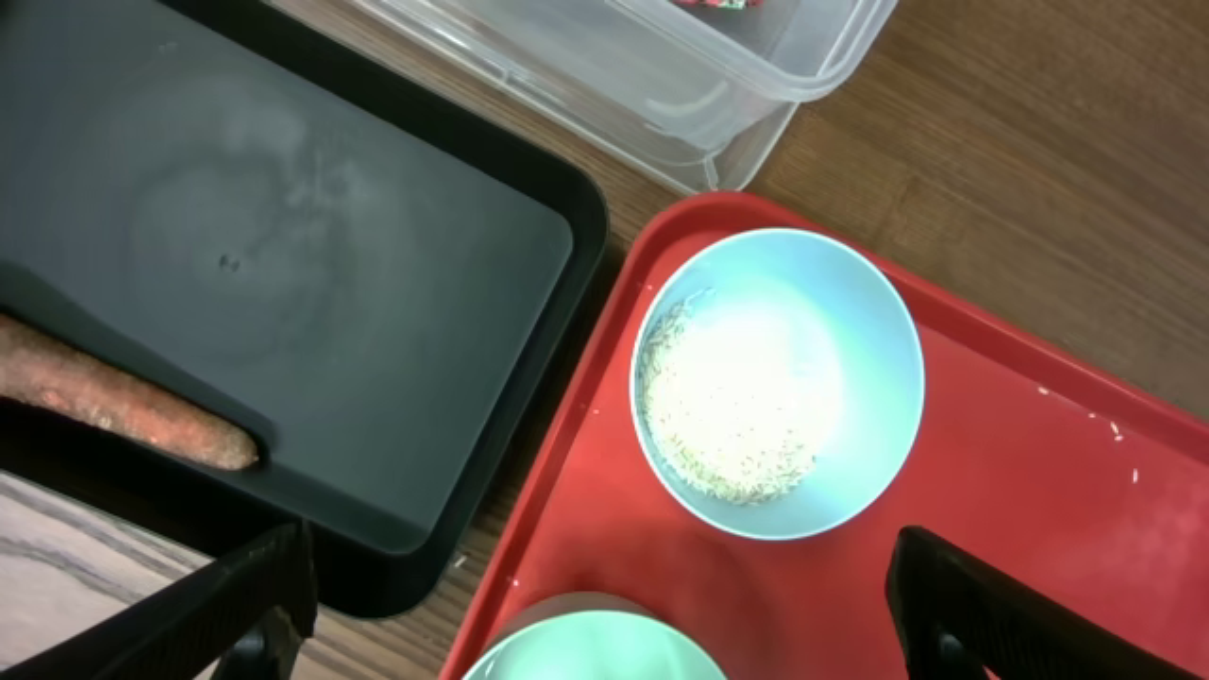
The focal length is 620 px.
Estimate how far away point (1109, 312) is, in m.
0.31
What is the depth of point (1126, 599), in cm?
30.8
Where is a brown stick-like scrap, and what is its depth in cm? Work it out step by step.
Pixel: (114, 401)
Opposite edges: (109, 429), (134, 376)
Size in the image = sqrt((134 - 109)^2 + (429 - 376)^2) = 59 px
Physical size ≈ 2.1 cm
Depth = focal length * physical size / size in the image = 620 * 2.1 / 59 = 22.1 cm
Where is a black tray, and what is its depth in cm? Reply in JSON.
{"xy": [323, 248], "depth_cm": 25.5}
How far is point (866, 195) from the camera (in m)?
0.29
